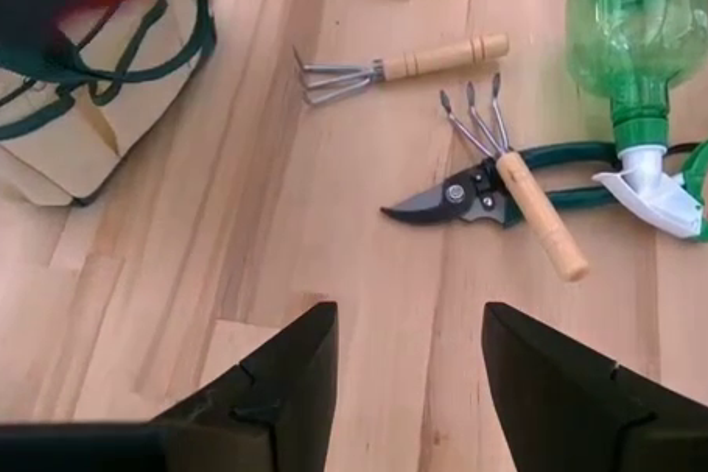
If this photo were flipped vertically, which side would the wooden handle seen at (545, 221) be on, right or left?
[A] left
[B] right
B
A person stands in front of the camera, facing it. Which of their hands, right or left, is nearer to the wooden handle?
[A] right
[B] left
B
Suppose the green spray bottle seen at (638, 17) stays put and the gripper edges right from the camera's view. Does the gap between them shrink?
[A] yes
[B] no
A
